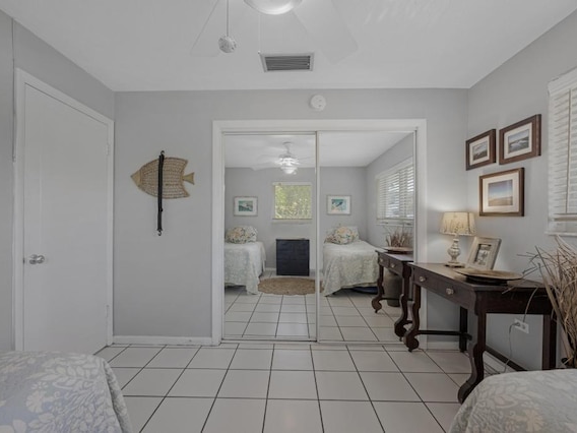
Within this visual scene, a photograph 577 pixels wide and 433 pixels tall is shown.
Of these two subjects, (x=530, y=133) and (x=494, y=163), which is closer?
(x=530, y=133)

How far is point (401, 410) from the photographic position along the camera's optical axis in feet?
5.91

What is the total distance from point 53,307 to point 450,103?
3.66 metres

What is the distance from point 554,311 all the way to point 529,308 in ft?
0.44

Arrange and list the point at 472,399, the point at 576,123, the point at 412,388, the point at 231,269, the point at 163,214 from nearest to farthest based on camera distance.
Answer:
1. the point at 472,399
2. the point at 576,123
3. the point at 412,388
4. the point at 163,214
5. the point at 231,269

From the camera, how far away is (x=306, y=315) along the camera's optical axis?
10.7 ft

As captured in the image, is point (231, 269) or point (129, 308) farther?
point (231, 269)

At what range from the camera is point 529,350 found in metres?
2.00

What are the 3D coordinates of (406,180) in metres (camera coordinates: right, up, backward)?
(1.14, 0.35, -2.77)

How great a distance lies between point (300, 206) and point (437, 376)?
2212mm

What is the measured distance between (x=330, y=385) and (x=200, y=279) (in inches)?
55.9

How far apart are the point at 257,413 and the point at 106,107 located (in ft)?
9.09

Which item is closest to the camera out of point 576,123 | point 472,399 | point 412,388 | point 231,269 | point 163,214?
point 472,399

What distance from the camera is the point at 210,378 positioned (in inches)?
83.1

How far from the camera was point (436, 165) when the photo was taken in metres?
2.66

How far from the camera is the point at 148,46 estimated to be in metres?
2.01

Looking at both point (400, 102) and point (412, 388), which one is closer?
point (412, 388)

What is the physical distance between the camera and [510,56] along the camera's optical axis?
85.2 inches

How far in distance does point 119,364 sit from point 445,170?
10.8 feet

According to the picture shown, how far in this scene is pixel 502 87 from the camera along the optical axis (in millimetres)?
2263

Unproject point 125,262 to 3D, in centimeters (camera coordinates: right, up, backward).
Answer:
(-154, -44, -265)

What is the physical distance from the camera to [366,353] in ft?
8.34

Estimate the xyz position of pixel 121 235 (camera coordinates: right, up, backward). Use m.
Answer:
(-1.58, -0.18, -2.66)
